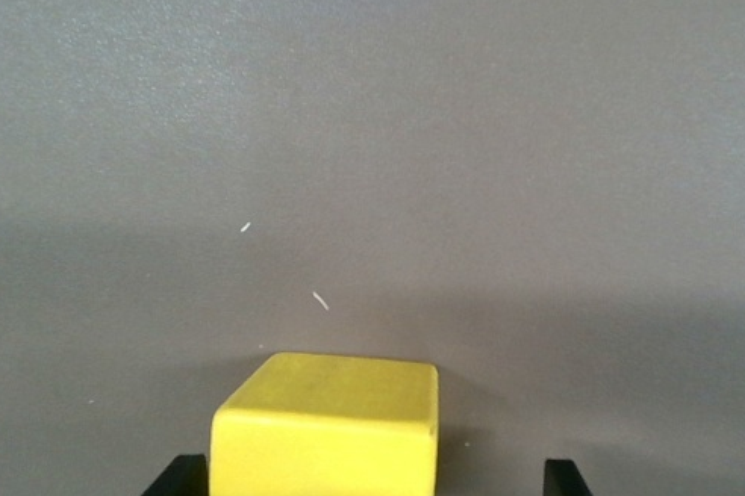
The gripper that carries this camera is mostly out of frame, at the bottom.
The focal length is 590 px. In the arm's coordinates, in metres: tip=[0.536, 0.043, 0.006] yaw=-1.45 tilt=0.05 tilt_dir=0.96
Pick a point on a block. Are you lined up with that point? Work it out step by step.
Block: pixel (327, 478)
Spot straight below the gripper: (381, 475)
Offset right in the picture ~ -0.008 m
Offset up in the picture ~ 0.016 m
Picture right, in the arm's axes = (cos(yaw), sin(yaw)) = (cos(-1.45), sin(-1.45)) = (0.121, -0.993)
Picture up, in the arm's axes = (-sin(yaw), cos(yaw)) = (0.993, 0.121)
Move = offset right * picture right + offset up * picture up = -0.008 * (0.121, -0.993) + 0.016 * (0.993, 0.121) = (0.015, 0.010) m
New position = tip + move = (0.536, 0.043) + (0.015, 0.010) = (0.551, 0.053) m
Distance to move = sqrt(0.015**2 + 0.010**2) = 0.018 m
Lined up (within 0.02 m)? 0.018 < 0.02, so yes
